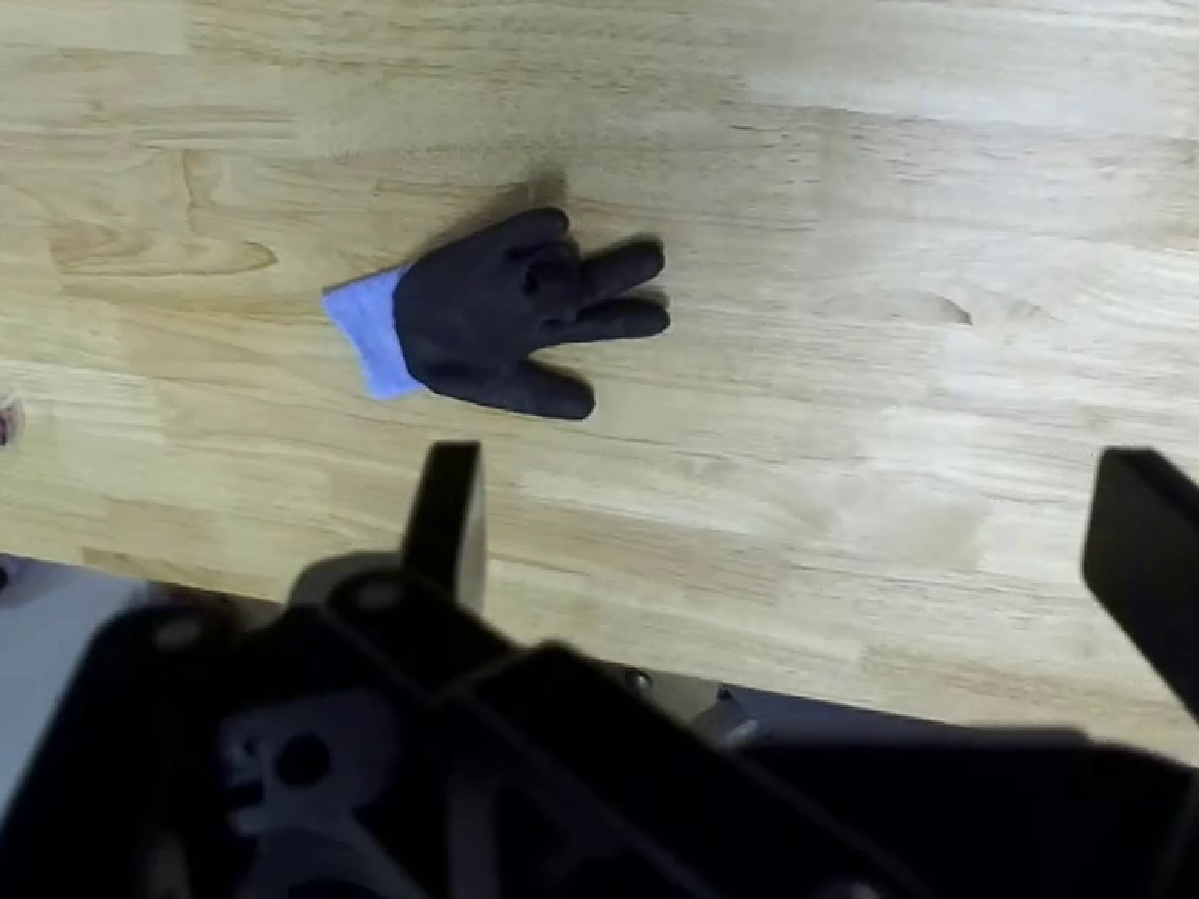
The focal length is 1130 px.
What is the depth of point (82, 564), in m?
0.802
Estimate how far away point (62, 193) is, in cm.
64.3
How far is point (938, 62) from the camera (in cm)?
50.0
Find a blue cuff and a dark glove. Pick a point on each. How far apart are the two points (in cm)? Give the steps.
Blue cuff: pixel (360, 300), depth ≈ 62.7 cm
Dark glove: pixel (504, 296), depth ≈ 58.9 cm
Offset across the image ≈ 8.2 cm
Depth offset = 62.7 - 58.9 = 3.8 cm
Distance = sqrt(offset across the image^2 + depth offset^2) = sqrt(8.2^2 + 3.8^2) = 9.0 cm
